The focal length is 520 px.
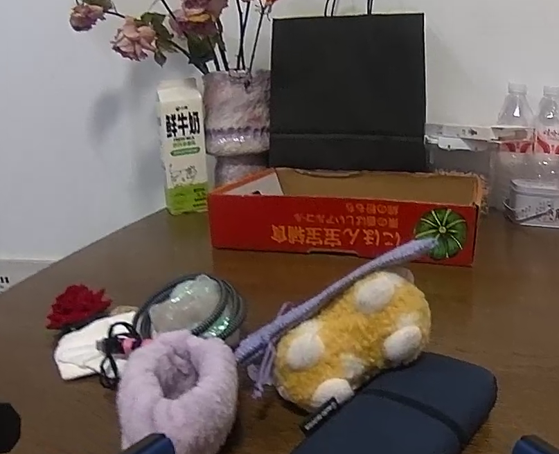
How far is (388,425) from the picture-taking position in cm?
24.2

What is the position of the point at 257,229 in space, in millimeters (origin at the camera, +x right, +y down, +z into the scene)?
(-27, 3, 633)

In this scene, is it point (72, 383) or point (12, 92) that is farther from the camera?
point (12, 92)

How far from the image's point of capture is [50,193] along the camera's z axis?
1191mm

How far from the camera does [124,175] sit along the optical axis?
111.1 centimetres

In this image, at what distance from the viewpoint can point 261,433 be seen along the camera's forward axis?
0.938ft

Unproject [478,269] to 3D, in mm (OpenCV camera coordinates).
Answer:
(222, 44, 547)

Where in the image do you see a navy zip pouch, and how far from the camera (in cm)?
(392, 438), 23.3 cm

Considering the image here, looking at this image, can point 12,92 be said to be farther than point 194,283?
Yes

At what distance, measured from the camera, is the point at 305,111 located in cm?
83.8

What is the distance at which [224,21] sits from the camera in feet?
3.11

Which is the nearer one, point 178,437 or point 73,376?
point 178,437

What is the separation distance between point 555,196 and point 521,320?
1.277ft

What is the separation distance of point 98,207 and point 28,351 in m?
0.78

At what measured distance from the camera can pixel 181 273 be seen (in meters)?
0.58

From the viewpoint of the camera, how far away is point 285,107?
2.777ft

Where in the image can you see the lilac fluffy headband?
[176, 396]

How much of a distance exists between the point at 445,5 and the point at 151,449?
897mm

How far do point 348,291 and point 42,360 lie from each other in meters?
0.27
